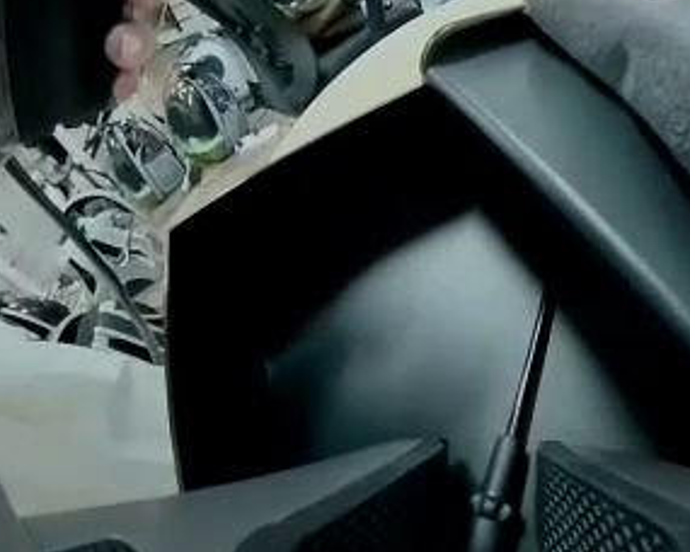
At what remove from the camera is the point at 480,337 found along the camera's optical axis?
127mm

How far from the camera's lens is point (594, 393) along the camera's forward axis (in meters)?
0.098

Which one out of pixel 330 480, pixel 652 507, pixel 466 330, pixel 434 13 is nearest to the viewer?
pixel 652 507

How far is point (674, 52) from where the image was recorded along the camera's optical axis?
62mm

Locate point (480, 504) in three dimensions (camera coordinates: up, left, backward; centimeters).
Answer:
(-7.3, -3.7, -10.0)

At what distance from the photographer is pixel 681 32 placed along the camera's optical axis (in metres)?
0.062

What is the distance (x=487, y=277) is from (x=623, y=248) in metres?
0.071

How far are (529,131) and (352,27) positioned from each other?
1243 mm

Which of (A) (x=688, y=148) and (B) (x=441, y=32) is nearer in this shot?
(A) (x=688, y=148)

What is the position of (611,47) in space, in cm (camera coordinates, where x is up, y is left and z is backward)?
(7.6, -7.8, -8.2)

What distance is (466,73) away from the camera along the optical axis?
118mm

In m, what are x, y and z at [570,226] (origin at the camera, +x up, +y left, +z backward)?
(0.013, -0.056, -0.080)

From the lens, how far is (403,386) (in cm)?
13.3

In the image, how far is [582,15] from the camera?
0.090m

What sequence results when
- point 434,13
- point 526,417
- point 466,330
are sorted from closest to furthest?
point 526,417 → point 466,330 → point 434,13

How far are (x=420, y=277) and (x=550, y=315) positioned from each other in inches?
2.23

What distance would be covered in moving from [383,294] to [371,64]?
247 millimetres

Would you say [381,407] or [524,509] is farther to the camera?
[381,407]

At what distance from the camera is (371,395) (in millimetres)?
137

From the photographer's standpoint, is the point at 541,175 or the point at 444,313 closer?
the point at 541,175

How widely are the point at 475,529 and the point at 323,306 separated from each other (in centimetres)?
10.6

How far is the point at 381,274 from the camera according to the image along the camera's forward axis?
0.529 ft

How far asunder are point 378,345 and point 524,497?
0.077 meters
